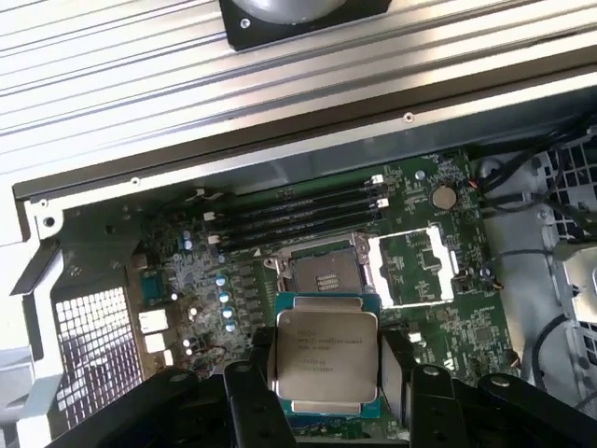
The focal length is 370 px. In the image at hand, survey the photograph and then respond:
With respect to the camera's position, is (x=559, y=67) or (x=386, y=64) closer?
(x=559, y=67)

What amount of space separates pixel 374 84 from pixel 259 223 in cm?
17.1

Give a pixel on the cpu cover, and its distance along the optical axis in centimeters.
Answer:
[415, 270], 32.0 centimeters

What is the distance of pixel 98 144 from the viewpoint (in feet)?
1.207

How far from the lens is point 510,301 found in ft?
1.073

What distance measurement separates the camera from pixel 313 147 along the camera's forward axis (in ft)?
0.586

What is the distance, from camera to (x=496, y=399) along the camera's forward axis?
0.102 metres

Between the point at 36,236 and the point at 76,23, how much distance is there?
0.957 ft

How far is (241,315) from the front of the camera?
329 millimetres

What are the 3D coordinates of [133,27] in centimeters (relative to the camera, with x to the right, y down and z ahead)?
(-16.6, -20.1, 36.5)

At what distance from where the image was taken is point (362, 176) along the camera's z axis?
1.057ft

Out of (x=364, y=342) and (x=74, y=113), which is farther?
(x=74, y=113)

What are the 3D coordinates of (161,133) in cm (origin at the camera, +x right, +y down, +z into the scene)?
(-13.6, -9.3, 36.3)

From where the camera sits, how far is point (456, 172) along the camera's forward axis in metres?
0.319

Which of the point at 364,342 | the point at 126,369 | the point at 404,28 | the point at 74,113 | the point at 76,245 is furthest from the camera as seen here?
the point at 74,113

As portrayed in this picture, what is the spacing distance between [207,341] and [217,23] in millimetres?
304

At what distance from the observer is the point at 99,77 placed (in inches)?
14.46

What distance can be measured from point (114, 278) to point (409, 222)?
24.8 centimetres
